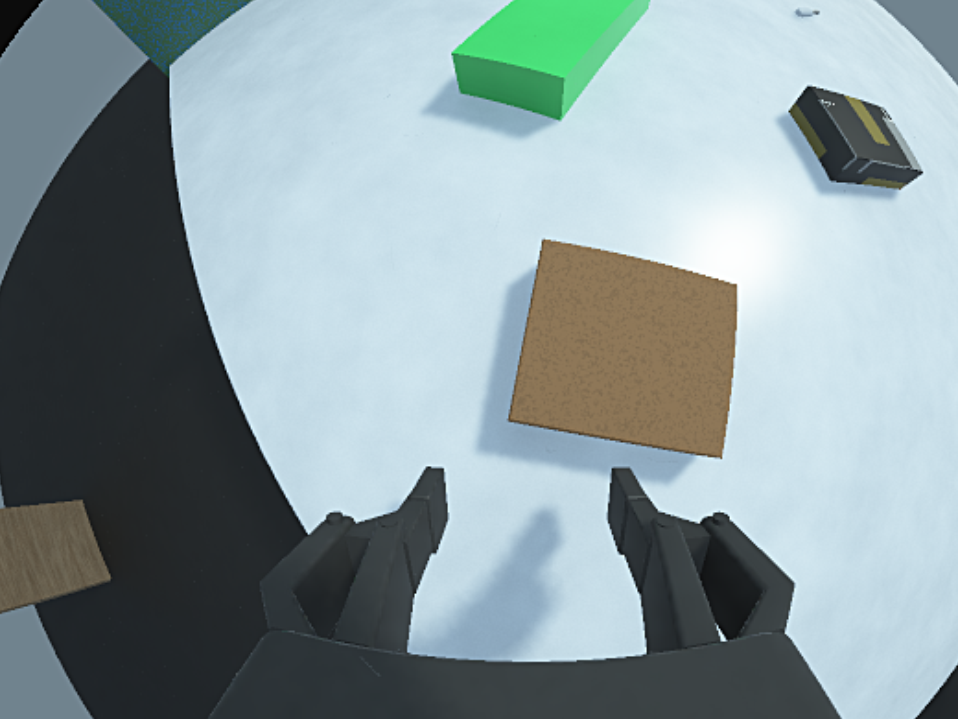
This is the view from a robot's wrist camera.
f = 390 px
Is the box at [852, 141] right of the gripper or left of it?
right
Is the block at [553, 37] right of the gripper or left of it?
right
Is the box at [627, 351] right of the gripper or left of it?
right
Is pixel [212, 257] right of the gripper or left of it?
left
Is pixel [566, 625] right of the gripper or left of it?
right
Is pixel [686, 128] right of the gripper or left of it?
right
